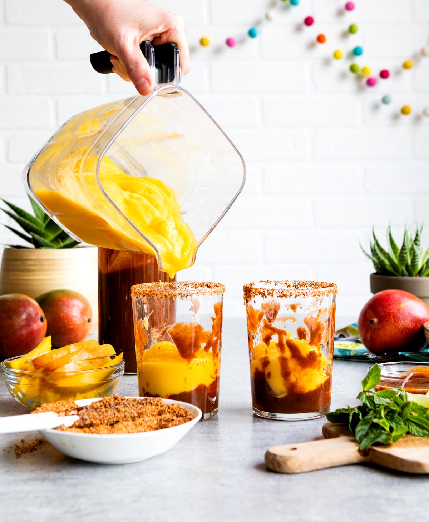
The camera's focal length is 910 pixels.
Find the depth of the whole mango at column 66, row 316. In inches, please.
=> 42in
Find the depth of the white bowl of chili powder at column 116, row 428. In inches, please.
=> 27in
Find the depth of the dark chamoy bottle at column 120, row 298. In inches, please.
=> 38in
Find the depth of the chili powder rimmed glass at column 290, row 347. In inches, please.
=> 31in
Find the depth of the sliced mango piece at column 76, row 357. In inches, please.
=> 31in
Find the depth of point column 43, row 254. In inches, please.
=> 44in
